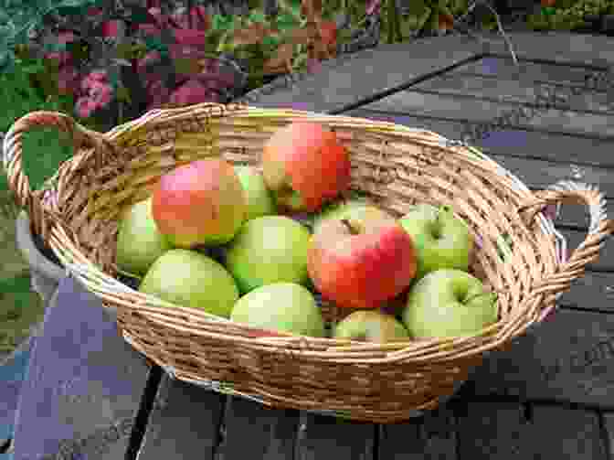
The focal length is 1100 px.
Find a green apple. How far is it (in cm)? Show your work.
Location: (192, 282)
Opposite edges: (149, 269), (238, 296)
Size in pixels = √((238 − 149)² + (296 − 269)²) = 93 px
True size ≈ 6.6 cm
Distance from the camera = focal length × true size / size in pixels = 1100 × 6.6 / 93 = 78.1 cm
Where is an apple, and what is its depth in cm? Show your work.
Location: (361, 262)
Opposite edges: (307, 262), (415, 260)
Size in pixels = √((415 − 307)² + (262 − 260)²) = 108 px
True size ≈ 7.6 cm
Distance from the camera = focal length × true size / size in pixels = 1100 × 7.6 / 108 = 77.4 cm
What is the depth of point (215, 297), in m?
0.779
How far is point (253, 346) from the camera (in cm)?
68.4
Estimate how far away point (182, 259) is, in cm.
78.9
